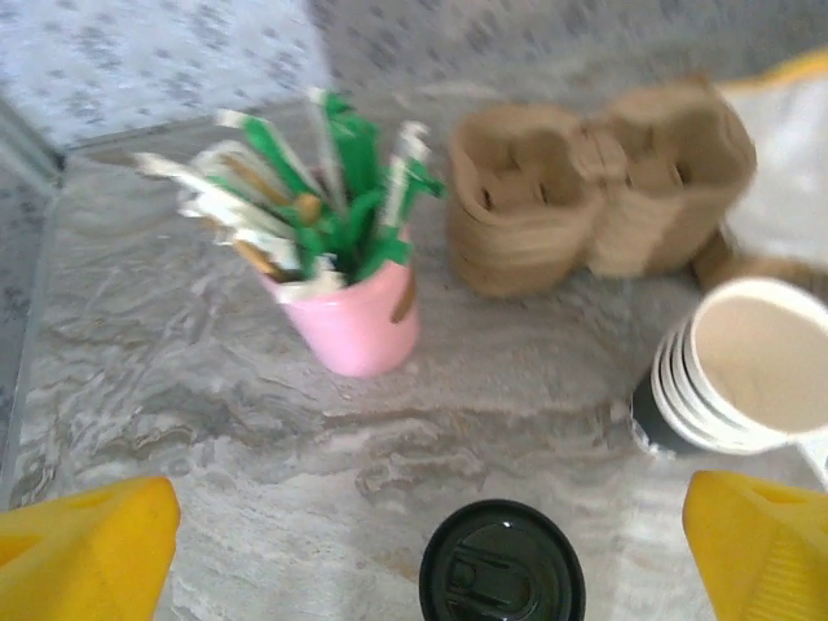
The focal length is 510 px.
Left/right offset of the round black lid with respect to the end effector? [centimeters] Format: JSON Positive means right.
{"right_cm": 4.0}
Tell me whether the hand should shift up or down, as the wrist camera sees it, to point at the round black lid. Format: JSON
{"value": "down"}
